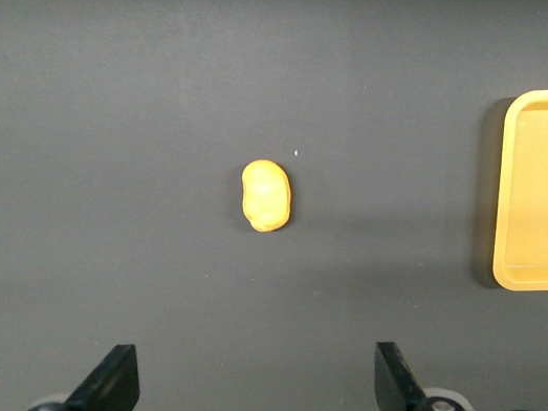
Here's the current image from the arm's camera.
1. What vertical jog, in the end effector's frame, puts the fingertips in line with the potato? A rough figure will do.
up by 0.06 m
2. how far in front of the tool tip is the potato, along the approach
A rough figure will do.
0.35 m
